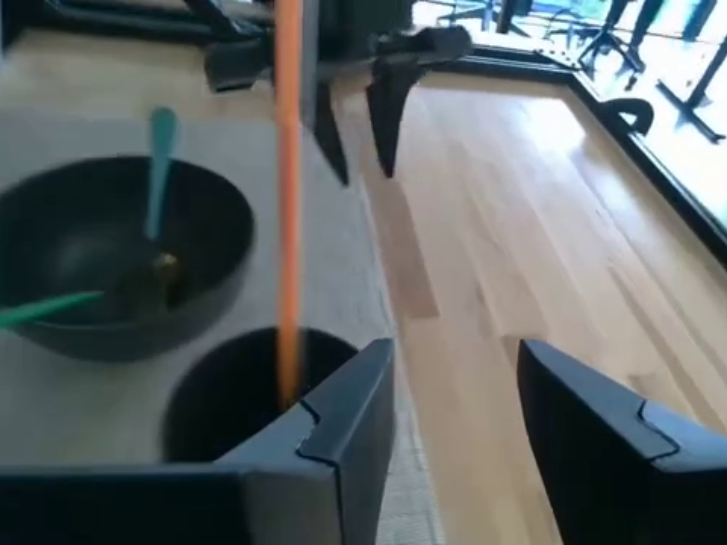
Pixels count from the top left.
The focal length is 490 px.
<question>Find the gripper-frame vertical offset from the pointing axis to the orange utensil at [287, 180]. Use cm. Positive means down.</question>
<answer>-2.8</answer>
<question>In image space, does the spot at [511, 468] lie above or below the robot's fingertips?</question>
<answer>below</answer>
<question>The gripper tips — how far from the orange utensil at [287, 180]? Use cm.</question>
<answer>9.2</answer>
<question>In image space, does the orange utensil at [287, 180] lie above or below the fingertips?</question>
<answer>above</answer>
